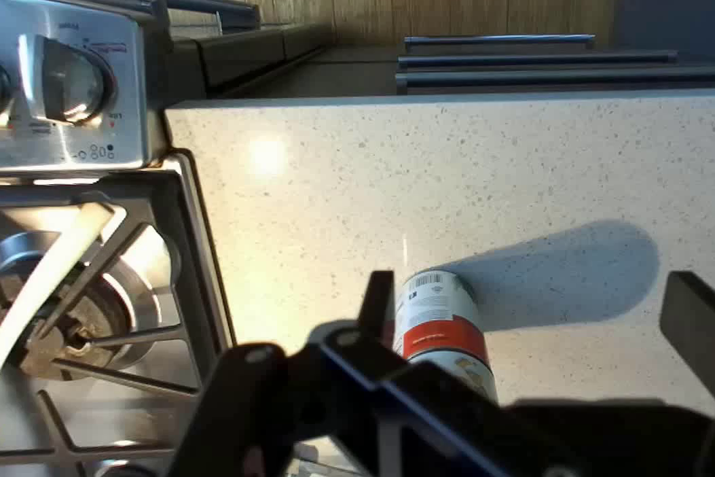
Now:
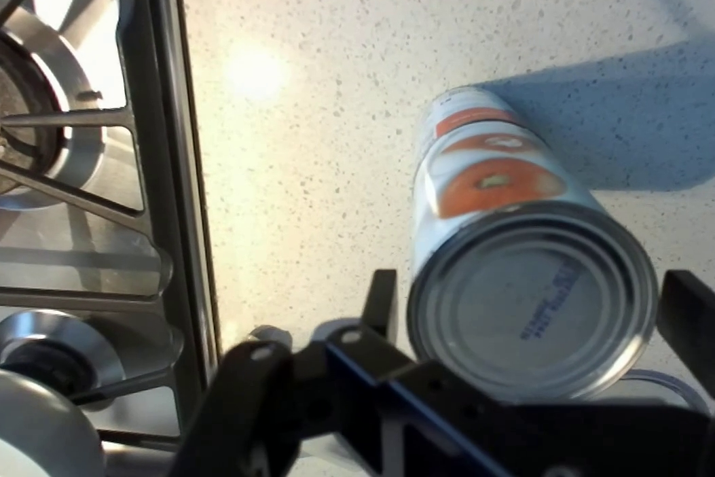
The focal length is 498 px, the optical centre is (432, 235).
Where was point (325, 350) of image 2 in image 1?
on the gripper
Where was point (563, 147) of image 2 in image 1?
[510, 300]
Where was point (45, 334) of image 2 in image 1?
[125, 460]
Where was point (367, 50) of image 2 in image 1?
[352, 253]
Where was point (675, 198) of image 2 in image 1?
[605, 325]
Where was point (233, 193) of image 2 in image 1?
hidden
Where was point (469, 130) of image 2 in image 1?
hidden
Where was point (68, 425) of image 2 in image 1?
out of view
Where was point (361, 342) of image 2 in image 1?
on the gripper
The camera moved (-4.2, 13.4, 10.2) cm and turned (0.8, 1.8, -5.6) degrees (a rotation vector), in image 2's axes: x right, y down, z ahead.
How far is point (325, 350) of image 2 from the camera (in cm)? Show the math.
Same point in image 1: it moves with the camera, so can't triangulate
Depth ≈ 11.2 cm
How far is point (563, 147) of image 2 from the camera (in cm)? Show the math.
Same point in image 1: (510, 300)
Lens distortion: small
With the camera's turn undone = (510, 300) rotated by (-0.8, -1.8, 5.6) degrees = (487, 313)
Shift in y = 313 - 147 = 166 px
Pixels from centre = 313 - 235 = 78 px
Depth = (focal length × move down - pixels from centre × move ahead) / shift = (498 × 13.4 - 78 × 10.2) / 166 = (6673.2 - 795.6) / 166 = 5877.6 / 166 = 35.4 cm
